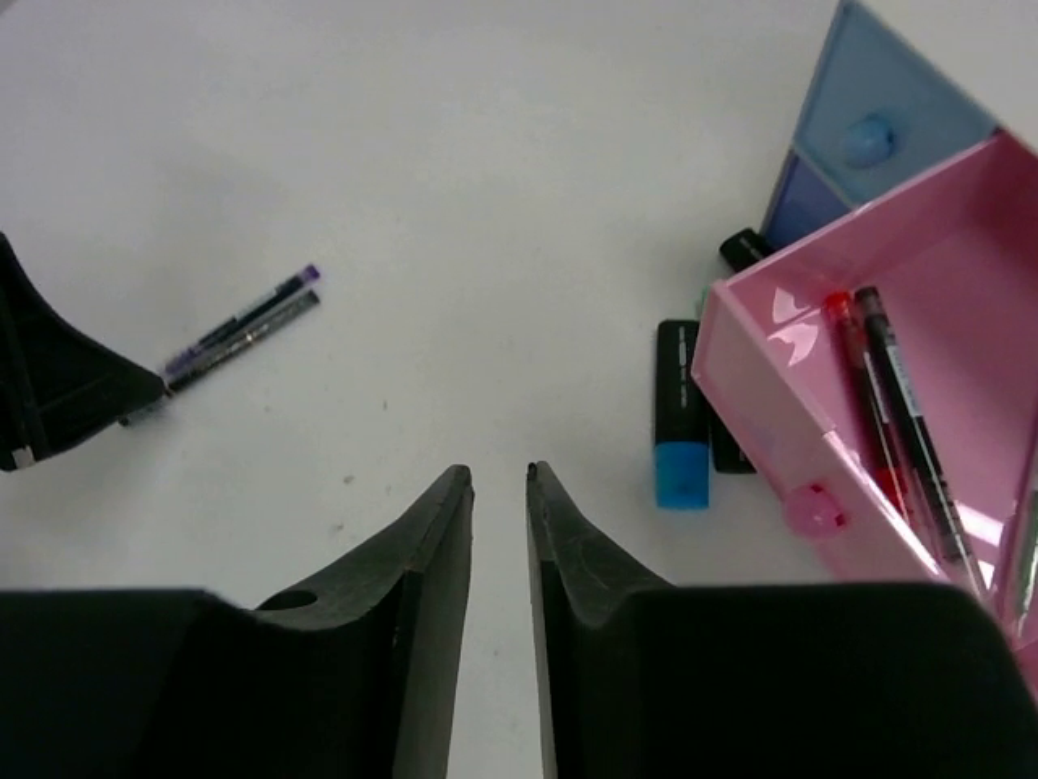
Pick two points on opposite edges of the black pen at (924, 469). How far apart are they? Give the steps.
Actual size: about 11.7 cm
Edge pixels: (859, 289), (966, 583)
Size in the image = sqrt((966 - 859)^2 + (583 - 289)^2) = 313 px
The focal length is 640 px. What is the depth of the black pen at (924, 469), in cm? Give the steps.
Depth = focal length * actual size / size in the image = 640 * 11.7 / 313 = 23.9 cm
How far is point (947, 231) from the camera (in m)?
0.26
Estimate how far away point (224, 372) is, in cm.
39.3
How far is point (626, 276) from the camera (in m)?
0.38
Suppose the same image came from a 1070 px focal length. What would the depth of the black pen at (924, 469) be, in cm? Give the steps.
Depth = focal length * actual size / size in the image = 1070 * 11.7 / 313 = 40.0 cm
